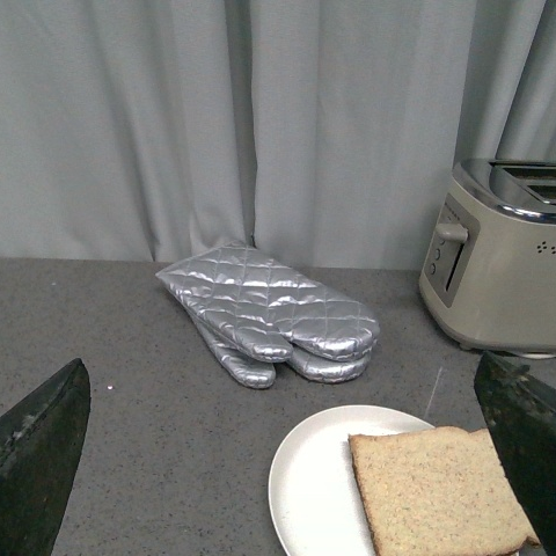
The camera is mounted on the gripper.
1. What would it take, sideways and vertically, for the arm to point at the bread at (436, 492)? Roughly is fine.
0.15m to the right, 0.26m down
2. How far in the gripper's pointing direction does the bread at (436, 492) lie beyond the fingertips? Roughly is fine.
0.15m
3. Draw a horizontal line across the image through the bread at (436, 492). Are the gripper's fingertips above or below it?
above
